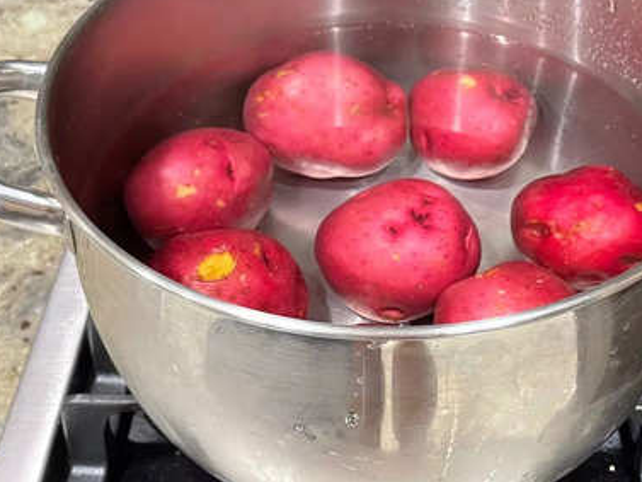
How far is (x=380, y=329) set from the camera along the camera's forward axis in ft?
1.09

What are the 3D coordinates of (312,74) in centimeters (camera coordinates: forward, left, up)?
(60, 0, 10)

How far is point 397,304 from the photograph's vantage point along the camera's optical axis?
1.70ft

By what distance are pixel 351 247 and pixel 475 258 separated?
7cm

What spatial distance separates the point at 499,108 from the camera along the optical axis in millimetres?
608

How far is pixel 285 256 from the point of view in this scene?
0.51 meters

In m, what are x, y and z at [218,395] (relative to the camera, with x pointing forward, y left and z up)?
(0.39, 0.04, -0.06)

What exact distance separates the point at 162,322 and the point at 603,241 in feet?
0.82

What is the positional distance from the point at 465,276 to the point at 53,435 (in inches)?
9.0

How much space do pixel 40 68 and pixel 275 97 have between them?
0.53 ft

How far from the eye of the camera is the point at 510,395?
0.37 meters

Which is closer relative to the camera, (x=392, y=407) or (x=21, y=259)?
(x=392, y=407)

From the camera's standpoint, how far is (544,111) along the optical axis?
649 mm

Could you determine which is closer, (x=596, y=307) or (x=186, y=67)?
(x=596, y=307)

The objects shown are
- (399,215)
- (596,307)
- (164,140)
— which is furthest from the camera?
(164,140)

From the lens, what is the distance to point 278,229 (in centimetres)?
63

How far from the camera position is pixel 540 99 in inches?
25.5

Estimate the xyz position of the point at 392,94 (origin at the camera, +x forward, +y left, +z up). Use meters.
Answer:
(0.62, -0.04, 0.09)

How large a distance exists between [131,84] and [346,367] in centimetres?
29

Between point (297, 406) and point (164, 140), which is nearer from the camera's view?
point (297, 406)

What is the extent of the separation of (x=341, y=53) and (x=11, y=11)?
37 cm

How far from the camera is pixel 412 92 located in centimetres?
65

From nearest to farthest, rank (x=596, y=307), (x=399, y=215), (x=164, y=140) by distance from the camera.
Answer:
(x=596, y=307) → (x=399, y=215) → (x=164, y=140)
